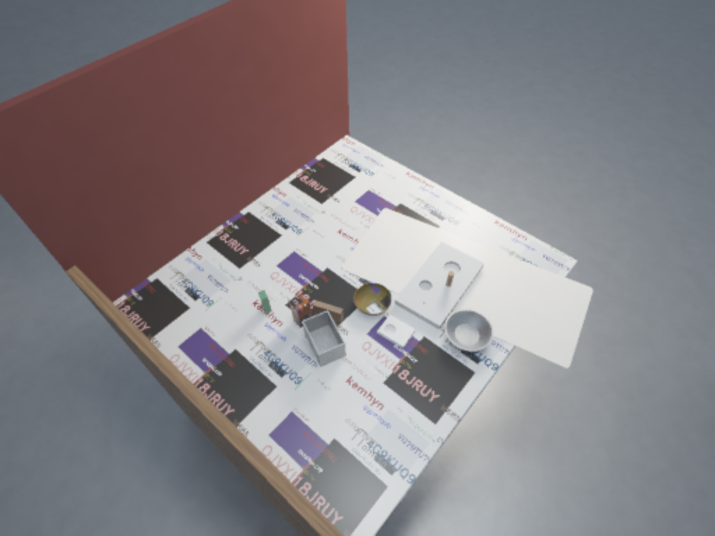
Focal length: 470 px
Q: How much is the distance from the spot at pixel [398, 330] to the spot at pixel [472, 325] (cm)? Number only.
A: 15.4
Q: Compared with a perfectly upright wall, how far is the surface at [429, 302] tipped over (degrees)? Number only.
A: 90
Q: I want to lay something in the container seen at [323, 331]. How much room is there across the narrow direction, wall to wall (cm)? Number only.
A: 5.1
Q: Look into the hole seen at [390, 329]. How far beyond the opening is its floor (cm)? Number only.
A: 0.5
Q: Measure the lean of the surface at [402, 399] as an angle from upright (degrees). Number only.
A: 90
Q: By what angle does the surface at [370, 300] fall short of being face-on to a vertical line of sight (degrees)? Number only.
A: 2
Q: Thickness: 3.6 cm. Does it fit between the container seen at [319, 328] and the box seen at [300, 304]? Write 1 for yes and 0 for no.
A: 0
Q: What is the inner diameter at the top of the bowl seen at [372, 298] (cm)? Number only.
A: 7.8
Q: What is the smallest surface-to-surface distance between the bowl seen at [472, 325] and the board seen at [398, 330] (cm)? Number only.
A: 6.0
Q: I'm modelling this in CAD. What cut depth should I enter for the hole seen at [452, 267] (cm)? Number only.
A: 0.8
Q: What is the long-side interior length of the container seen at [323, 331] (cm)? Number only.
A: 7.7
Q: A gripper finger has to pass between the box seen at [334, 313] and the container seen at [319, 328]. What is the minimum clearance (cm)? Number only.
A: 1.0
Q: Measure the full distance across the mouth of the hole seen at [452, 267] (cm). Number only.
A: 3.8
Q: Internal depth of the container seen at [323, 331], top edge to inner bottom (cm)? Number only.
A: 5.0
